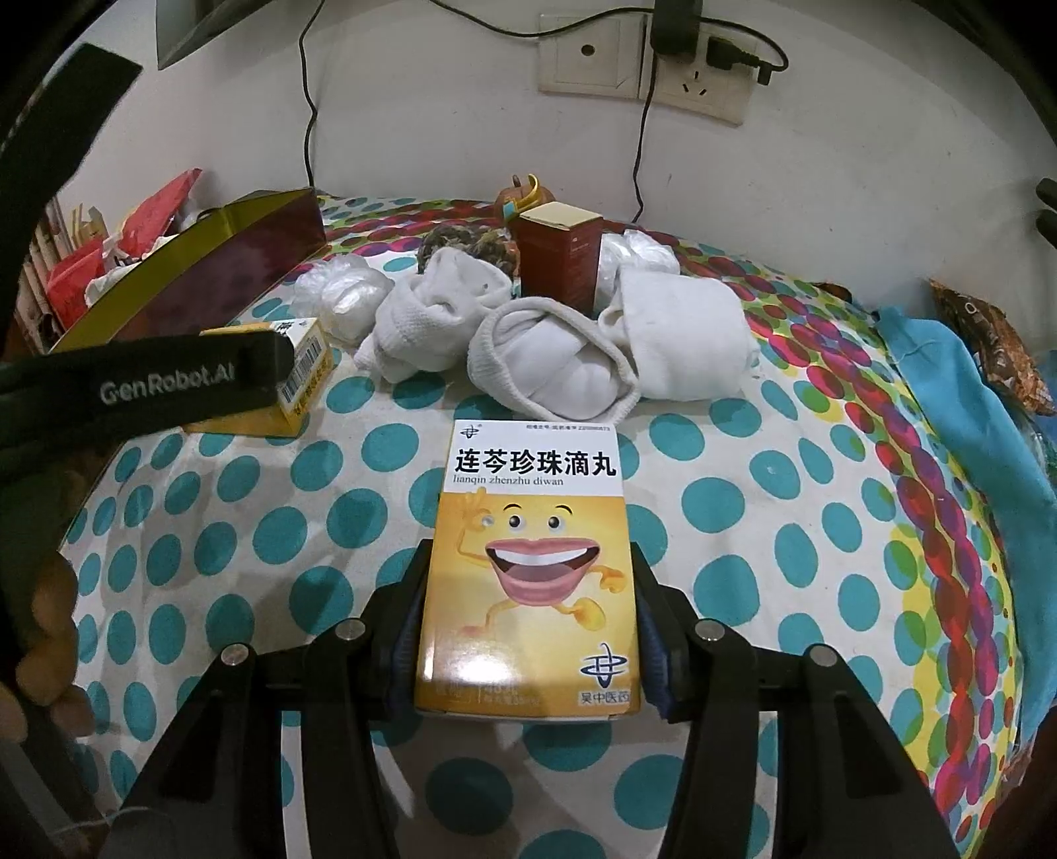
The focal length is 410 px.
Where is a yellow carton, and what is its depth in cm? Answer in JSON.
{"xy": [530, 592], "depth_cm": 9.2}
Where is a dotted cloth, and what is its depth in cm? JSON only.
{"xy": [805, 508], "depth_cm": 13.8}
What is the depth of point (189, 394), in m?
0.066
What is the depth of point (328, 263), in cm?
18.8
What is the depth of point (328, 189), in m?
0.387
